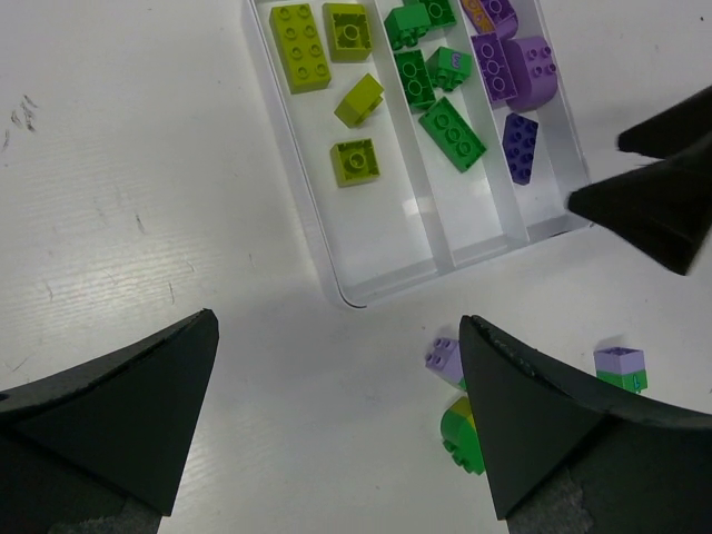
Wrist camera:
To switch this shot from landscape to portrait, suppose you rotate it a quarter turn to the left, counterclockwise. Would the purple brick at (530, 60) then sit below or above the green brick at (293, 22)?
above
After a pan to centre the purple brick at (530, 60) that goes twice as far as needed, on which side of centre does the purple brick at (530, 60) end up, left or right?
left
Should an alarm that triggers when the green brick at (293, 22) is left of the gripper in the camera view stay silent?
no
